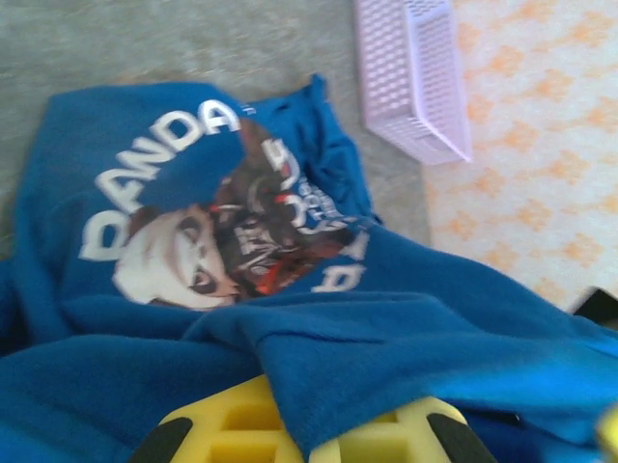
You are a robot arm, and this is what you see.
- distance camera the point at (x=201, y=81)
- 325 millimeters
- Say which is nearer to the lens: the point at (x=49, y=121) or the point at (x=292, y=110).
- The point at (x=49, y=121)
- Verify: the point at (x=219, y=254) has smaller depth from the camera than the point at (x=169, y=185). Yes or no?
- No
- What is the true 3D distance from the point at (x=292, y=110) to the point at (x=219, y=254)?
- 177 millimeters
